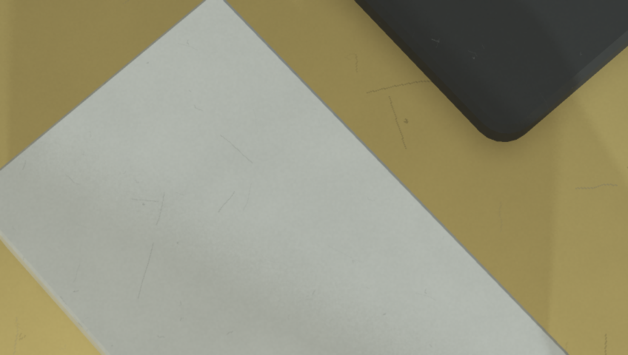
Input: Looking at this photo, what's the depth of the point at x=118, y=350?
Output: approx. 37.8 centimetres
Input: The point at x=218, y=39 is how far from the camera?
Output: approx. 40.2 centimetres
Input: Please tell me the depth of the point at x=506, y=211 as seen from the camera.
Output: approx. 44.4 centimetres
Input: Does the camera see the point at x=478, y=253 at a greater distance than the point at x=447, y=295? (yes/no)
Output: yes
